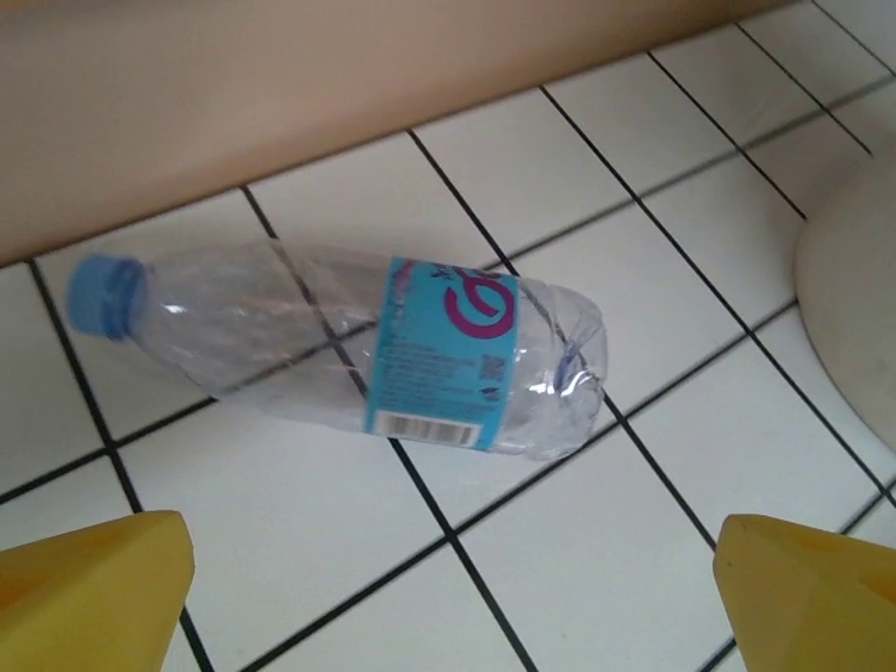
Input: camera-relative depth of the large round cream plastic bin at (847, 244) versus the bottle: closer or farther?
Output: farther
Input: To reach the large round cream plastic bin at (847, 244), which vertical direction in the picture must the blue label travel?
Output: up
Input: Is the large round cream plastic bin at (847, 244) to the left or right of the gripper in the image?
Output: right
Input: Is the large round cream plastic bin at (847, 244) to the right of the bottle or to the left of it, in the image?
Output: right
